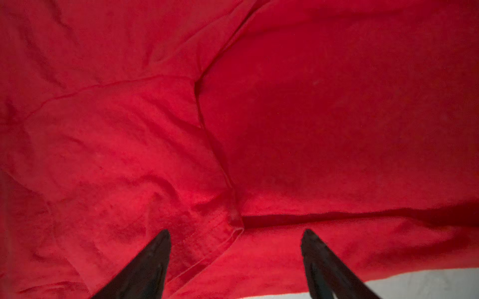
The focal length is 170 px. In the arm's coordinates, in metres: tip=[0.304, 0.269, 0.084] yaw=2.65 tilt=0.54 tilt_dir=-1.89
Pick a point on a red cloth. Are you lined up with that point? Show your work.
Red cloth: at (212, 120)
Spot straight below the gripper: (242, 209)
Offset right in the image ~ -0.028 m
Offset up in the image ~ 0.080 m
Image right, in the arm's axes = (cos(yaw), sin(yaw)) = (cos(2.65), sin(2.65)) = (-0.882, 0.472)
Image up, in the arm's axes = (-sin(yaw), cos(yaw)) = (-0.472, -0.882)
Move = offset right * image right + offset up * image up = -0.028 * (-0.882, 0.472) + 0.080 * (-0.472, -0.882) = (-0.013, -0.084) m
New position = tip + move = (0.304, 0.269) + (-0.013, -0.084) = (0.291, 0.185) m
Length of the move = sqrt((-0.013)**2 + (-0.084)**2) = 0.085 m
Lined up (within 0.02 m)? 0.085 >= 0.02, so no
